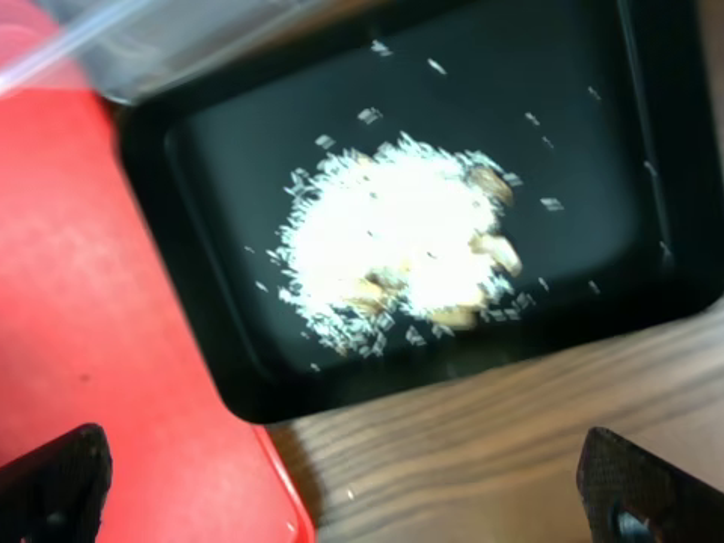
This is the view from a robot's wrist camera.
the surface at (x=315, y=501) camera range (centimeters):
33
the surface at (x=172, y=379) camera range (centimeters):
31
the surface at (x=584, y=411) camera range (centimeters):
30
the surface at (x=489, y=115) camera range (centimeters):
26
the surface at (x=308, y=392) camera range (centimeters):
30
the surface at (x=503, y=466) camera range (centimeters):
32
